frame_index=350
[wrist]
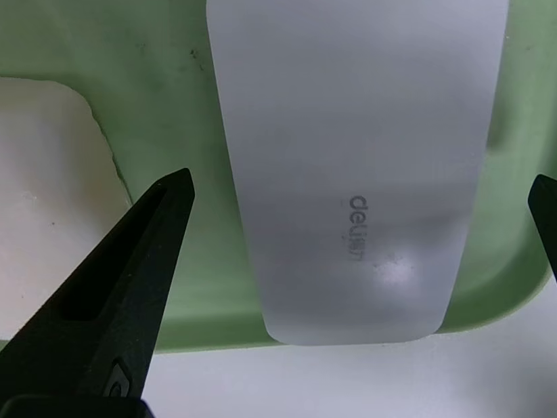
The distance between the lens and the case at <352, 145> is eleven centimetres.
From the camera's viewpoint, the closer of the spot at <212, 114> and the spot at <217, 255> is the spot at <212, 114>.
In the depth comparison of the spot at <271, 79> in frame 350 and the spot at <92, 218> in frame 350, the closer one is the spot at <271, 79> in frame 350.
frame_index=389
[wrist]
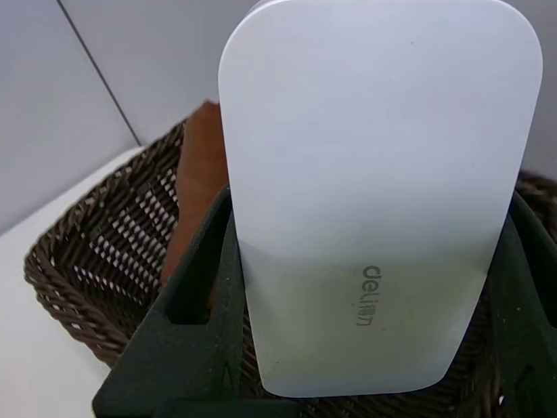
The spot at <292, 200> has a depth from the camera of eleven centimetres.
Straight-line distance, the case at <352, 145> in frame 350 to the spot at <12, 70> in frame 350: ten centimetres.
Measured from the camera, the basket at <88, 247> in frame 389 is thirty-six centimetres away.
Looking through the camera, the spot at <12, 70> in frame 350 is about thirteen centimetres away.
